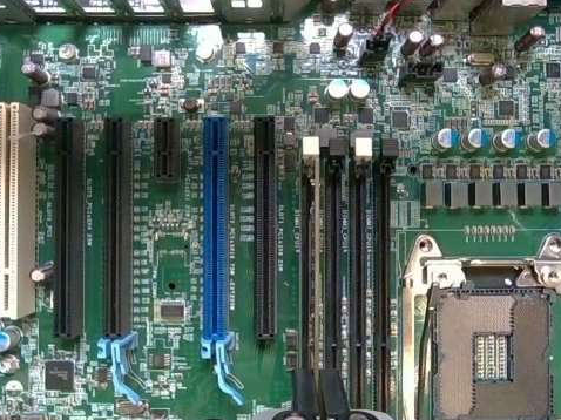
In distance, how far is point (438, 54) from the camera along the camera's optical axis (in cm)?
19.9

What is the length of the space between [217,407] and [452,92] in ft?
0.552

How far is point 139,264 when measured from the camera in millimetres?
196

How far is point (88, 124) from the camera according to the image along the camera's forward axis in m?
0.197

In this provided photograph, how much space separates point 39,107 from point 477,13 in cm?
18.4

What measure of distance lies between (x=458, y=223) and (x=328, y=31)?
100mm

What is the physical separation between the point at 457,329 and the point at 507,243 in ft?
0.140

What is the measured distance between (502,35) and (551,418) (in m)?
0.165

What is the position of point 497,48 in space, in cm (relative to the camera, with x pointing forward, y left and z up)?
(19.9, -9.4, 7.0)

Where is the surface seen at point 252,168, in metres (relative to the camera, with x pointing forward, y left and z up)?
(0.197, 0.012, 0.018)

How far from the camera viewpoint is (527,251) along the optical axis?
0.197 meters

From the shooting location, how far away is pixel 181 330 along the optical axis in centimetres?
19.6

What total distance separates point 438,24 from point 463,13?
1.1cm

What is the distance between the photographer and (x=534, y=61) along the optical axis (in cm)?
19.9

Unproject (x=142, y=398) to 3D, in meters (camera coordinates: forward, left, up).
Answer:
(0.194, 0.058, -0.080)

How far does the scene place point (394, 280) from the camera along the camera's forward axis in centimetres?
19.6

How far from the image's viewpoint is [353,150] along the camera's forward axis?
7.63 inches

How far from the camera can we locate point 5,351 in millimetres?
194
